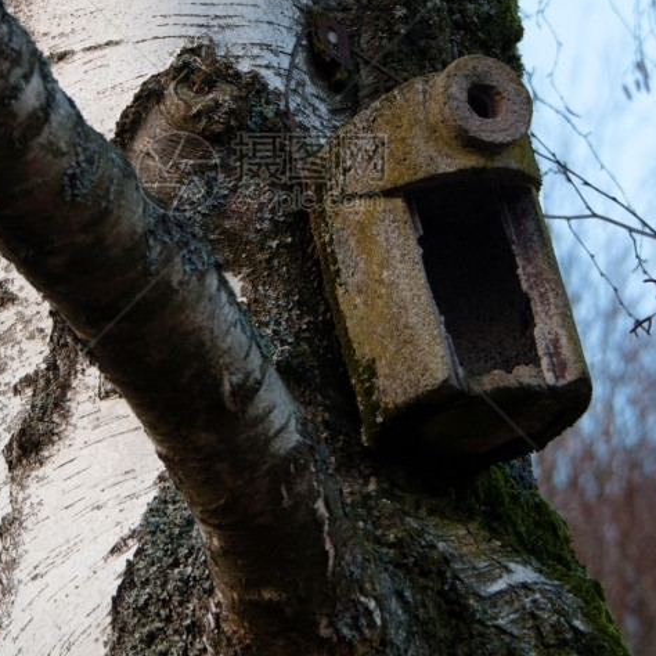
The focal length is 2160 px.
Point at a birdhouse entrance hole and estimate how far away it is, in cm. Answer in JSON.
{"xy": [475, 273], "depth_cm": 149.6}
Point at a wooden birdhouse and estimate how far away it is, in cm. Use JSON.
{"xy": [449, 271], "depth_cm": 150.7}
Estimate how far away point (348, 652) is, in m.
1.26
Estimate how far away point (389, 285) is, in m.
1.40
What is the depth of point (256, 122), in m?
1.46
